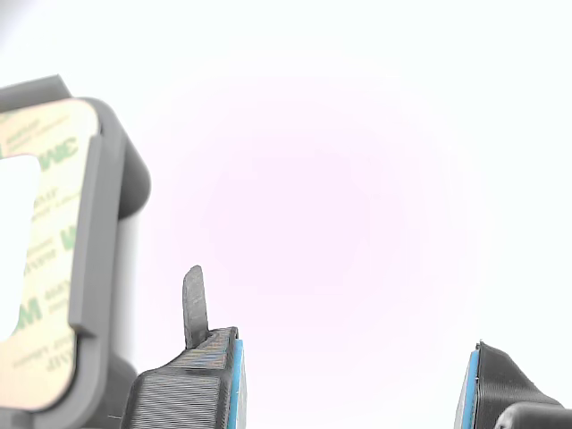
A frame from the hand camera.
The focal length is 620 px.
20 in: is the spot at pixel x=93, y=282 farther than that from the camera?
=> No
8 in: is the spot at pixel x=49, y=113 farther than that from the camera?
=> Yes
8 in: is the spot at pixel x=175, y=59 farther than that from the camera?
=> Yes
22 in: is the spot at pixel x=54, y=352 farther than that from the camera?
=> No
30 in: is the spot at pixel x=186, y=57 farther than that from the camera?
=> No
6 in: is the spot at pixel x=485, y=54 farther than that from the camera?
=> Yes
